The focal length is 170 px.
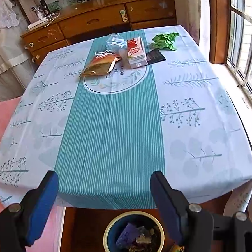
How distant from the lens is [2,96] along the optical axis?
1.35 m

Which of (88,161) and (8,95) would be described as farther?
(8,95)

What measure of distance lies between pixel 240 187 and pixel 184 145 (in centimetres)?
18.1

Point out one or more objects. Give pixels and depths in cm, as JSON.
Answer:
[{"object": "bin", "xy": [133, 237], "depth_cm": 69.4}]

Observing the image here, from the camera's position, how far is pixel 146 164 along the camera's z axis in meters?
0.31

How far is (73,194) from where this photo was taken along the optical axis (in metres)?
0.31

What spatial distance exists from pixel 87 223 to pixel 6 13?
1698 millimetres

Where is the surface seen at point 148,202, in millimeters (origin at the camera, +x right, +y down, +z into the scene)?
(49, 151, 316)

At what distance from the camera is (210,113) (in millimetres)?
352

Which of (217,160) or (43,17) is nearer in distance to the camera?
(217,160)

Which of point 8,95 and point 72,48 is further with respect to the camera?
point 8,95

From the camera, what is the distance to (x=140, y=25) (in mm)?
1064

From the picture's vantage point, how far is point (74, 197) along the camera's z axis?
32.2 centimetres

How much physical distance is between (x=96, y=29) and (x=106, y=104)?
924 millimetres

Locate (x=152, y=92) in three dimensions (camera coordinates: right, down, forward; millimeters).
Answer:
(67, -85, 424)

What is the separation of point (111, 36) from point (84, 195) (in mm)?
506

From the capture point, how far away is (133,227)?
0.69 meters

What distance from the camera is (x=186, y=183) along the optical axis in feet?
0.91
